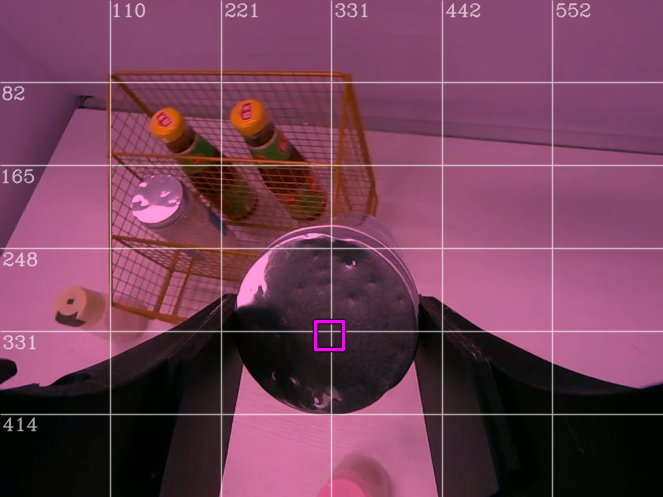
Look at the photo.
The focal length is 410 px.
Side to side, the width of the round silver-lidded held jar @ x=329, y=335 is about 5.6 centimeters.
